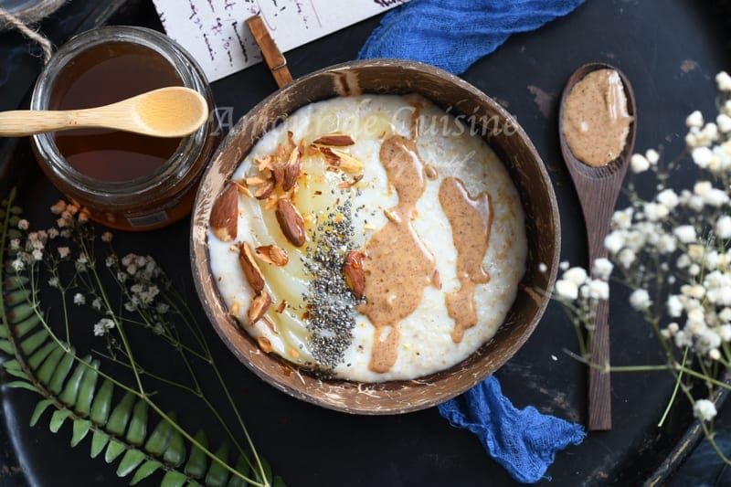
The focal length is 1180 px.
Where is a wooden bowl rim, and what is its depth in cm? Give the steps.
Pixel: (357, 387)
Edges: (250, 111), (456, 393)
Span in pixels = √((456 - 250)² + (393 - 111)²) = 349 px
True span ≈ 13.4 cm
Distance = focal length · true span / span in pixels = 1180 · 13.4 / 349 = 45.3 cm
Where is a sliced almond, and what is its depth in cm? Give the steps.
Pixel: (226, 215)
Edges: (222, 240), (229, 185)
Span in pixels = √((229 - 222)² + (240 - 185)²) = 55 px
True span ≈ 2.2 cm
Distance = focal length · true span / span in pixels = 1180 · 2.2 / 55 = 47.2 cm
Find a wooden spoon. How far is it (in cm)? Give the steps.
Pixel: (597, 227)
Edges: (599, 63), (599, 428)
Span in pixels = 428 - 63 = 365 px
True span ≈ 15.1 cm
Distance = focal length · true span / span in pixels = 1180 · 15.1 / 365 = 48.8 cm
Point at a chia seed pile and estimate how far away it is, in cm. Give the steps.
Pixel: (330, 287)
Edges: (328, 371), (333, 190)
Span in pixels = √((333 - 328)² + (371 - 190)²) = 181 px
True span ≈ 7.1 cm
Distance = focal length · true span / span in pixels = 1180 · 7.1 / 181 = 46.3 cm
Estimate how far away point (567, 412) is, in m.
0.495
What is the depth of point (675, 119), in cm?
49.9
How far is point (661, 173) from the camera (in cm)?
49.6
